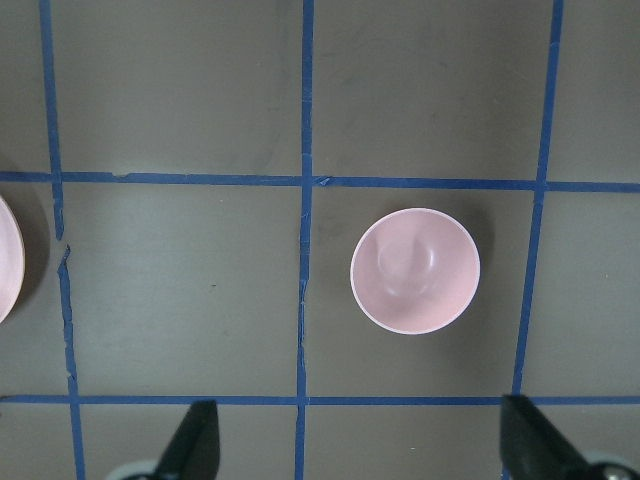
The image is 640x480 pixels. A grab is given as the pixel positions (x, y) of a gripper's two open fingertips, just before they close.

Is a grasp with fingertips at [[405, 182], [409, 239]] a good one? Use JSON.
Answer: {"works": true}

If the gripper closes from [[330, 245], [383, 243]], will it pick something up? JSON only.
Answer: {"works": true}

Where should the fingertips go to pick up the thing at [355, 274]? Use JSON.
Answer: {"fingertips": [[422, 253], [466, 218]]}

